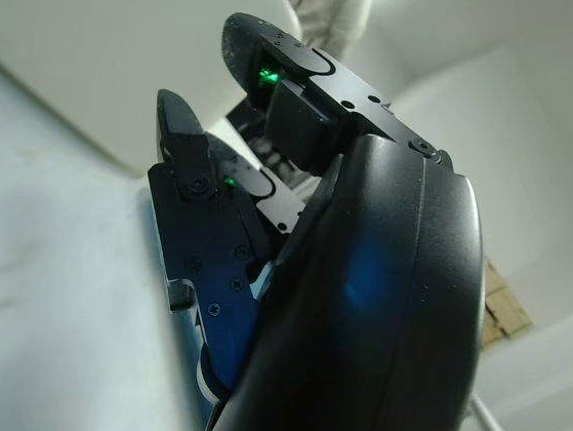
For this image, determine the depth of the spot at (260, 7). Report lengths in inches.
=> approx. 7.6 in
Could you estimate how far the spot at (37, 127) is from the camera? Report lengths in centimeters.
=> approx. 18.3 cm
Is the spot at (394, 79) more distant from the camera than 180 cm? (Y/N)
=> Y
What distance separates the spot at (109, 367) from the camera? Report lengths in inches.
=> approx. 5.7 in
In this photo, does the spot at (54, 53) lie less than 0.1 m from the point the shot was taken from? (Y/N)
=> N
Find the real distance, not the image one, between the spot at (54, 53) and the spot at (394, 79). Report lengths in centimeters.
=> approx. 436.8 cm
